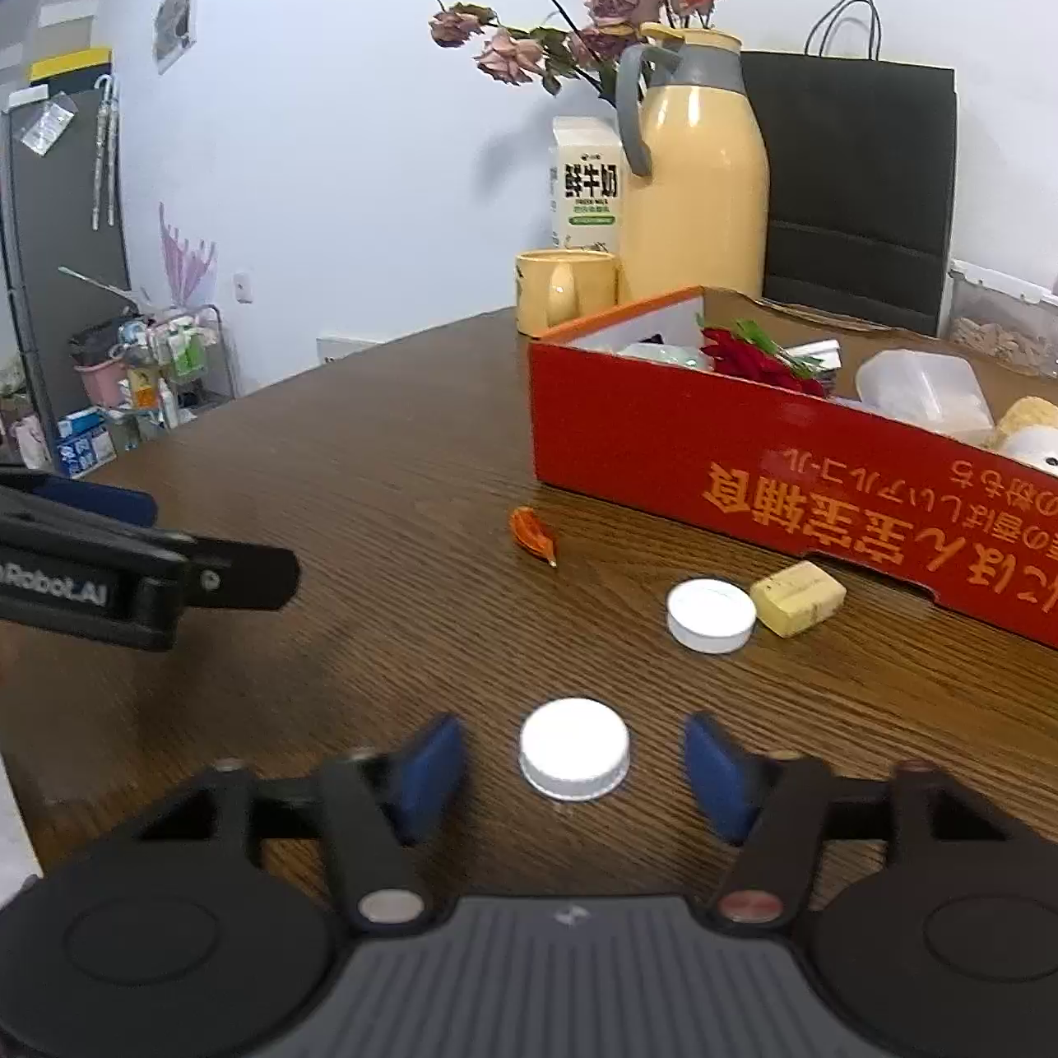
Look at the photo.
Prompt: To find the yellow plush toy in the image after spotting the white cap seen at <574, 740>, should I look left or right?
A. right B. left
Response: A. right

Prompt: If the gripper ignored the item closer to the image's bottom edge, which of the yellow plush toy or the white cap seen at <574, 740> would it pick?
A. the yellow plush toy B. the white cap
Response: A. the yellow plush toy

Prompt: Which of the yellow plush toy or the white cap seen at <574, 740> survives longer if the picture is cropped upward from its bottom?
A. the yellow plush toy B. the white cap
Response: A. the yellow plush toy

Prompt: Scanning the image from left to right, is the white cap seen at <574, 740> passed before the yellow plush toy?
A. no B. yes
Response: B. yes

